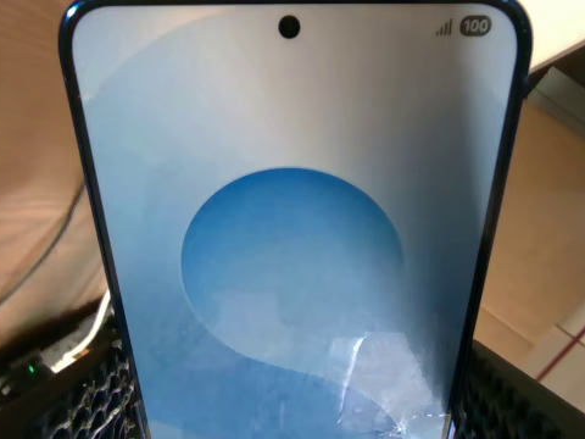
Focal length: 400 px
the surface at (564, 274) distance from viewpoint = 84.1 centimetres
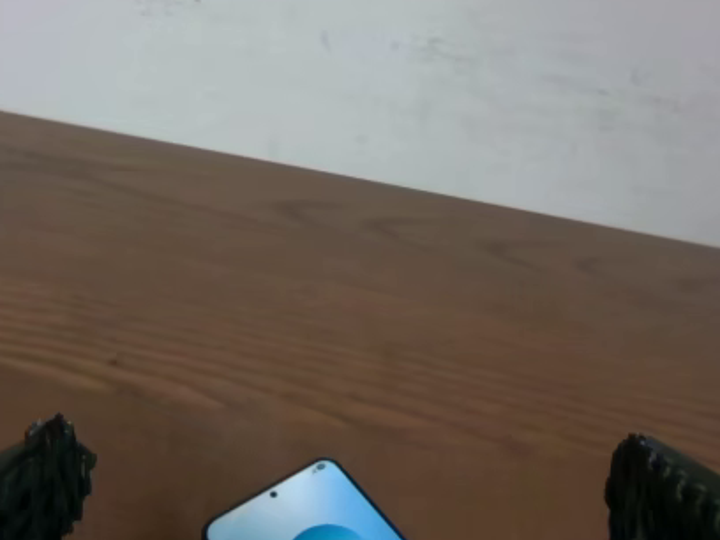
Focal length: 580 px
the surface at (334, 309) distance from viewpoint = 41.0 centimetres
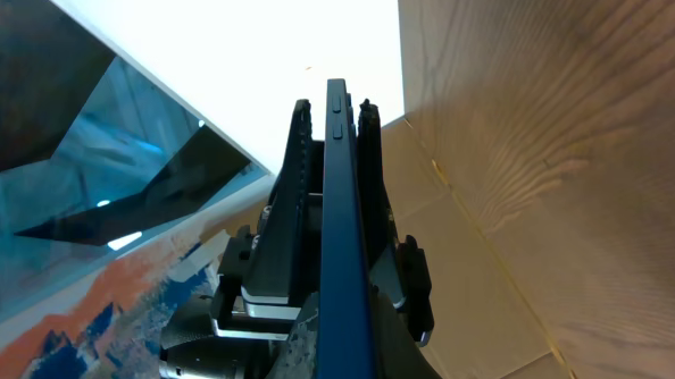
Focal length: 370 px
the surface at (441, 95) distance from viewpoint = 59.1 centimetres
